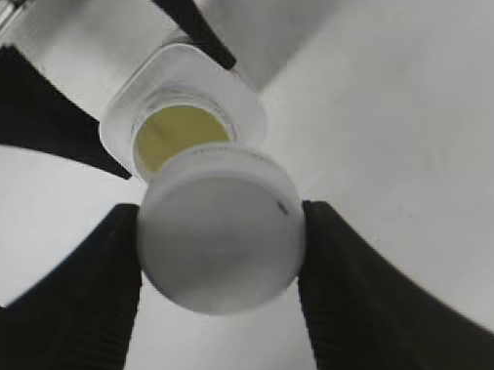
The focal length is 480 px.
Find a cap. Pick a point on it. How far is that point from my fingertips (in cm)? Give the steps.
Where the fingertips would meet: pixel (222, 238), depth ~ 12.1 cm
Cap: pixel (222, 241), depth ~ 10.4 cm
Forward = object depth - fingertip depth = 10.4 - 12.1 = -1.7 cm
Right of the fingertips ~ 0.0 cm
Down from the fingertips ~ -0.3 cm
Total distance = sqrt(forward**2 + right**2 + down**2) = sqrt((-1.7)**2 + 0.0**2 + (-0.3)**2) = 1.7 cm
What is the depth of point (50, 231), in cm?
30.0
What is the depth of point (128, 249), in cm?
10.1
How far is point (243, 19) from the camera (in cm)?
26.8
